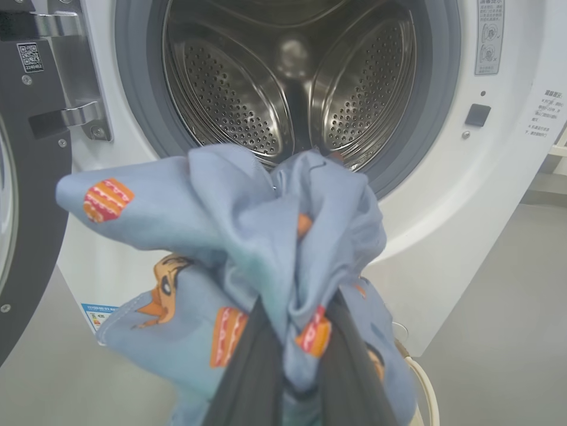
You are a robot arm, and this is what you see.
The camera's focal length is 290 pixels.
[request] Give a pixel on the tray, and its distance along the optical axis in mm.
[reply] No tray in view, so I can't say.
[request] depth check: the spot at pixel column 47, row 43 beyond the spot at pixel column 535, row 205? Reply YES or NO.
[reply] NO
[request] Point to the grey seal, then give the depth in mm.
[reply] column 137, row 89, 303 millimeters
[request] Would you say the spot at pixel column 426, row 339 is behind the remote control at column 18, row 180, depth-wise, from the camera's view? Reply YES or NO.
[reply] There isn't a remote control in this view.
